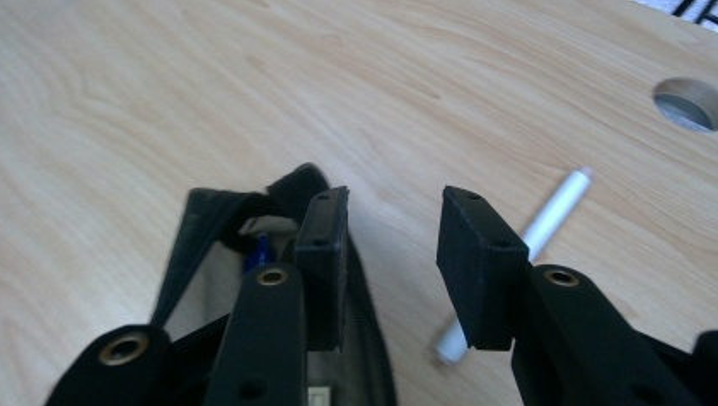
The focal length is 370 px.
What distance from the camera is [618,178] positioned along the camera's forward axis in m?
0.232

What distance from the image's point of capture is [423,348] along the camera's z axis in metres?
0.190

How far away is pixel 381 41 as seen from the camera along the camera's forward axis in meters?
0.297

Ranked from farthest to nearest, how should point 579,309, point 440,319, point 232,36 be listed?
point 232,36
point 440,319
point 579,309

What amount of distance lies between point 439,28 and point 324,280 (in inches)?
11.26

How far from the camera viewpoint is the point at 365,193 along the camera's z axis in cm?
23.3

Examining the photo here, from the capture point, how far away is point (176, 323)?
0.200m

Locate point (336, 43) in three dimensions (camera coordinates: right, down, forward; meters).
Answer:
(-0.018, -0.129, 0.298)

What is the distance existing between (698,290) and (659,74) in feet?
0.537

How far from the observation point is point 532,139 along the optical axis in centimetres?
24.8

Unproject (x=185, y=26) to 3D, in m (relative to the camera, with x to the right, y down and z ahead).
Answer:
(-0.149, -0.152, 0.315)

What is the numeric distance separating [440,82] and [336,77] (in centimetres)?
7.8

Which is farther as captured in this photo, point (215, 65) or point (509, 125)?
point (215, 65)

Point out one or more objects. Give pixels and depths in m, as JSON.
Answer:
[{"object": "white pen", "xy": [543, 227], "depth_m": 0.207}]

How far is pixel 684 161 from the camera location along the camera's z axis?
0.236 metres

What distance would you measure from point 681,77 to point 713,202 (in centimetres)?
10.4

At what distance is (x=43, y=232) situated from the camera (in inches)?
8.99

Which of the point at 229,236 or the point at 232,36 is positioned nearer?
the point at 229,236
